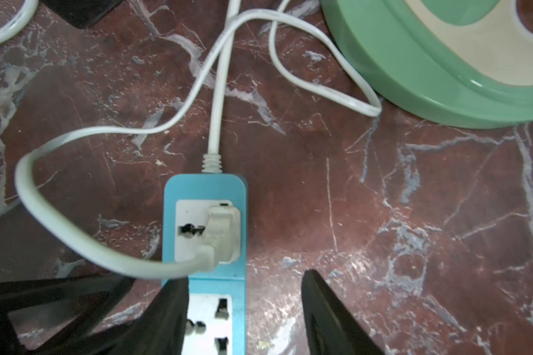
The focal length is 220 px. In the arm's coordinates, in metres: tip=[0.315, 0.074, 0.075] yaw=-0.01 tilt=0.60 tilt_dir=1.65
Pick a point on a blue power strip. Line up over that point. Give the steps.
Blue power strip: at (186, 186)
Spot straight below the gripper: (249, 257)
Offset right in the picture ~ -0.037 m
Offset up in the picture ~ 0.038 m
Picture right, in the arm's axes = (cos(yaw), sin(yaw)) = (cos(-0.01), sin(-0.01)) = (1.000, -0.010)
Picture up, in the arm's axes = (-sin(yaw), cos(yaw)) = (0.010, 1.000)
Move = offset right * picture right + offset up * picture up = -0.037 * (1.000, -0.010) + 0.038 * (0.010, 1.000) = (-0.037, 0.038) m
Goal = tip + move = (0.315, 0.074) + (-0.037, 0.038) = (0.278, 0.112) m
Distance to move = sqrt((-0.037)**2 + 0.038**2) = 0.053 m
Lined up before moving (within 0.02 m)? 0.053 >= 0.02, so no
